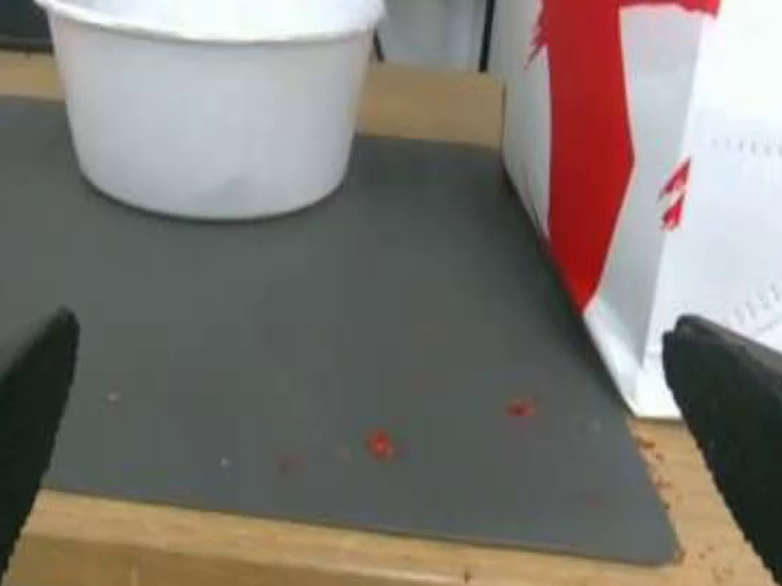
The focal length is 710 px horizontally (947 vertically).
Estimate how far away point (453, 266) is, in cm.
41.6
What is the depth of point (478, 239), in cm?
45.0
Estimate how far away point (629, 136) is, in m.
0.29
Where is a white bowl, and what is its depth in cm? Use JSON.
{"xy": [215, 73], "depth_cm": 38.7}
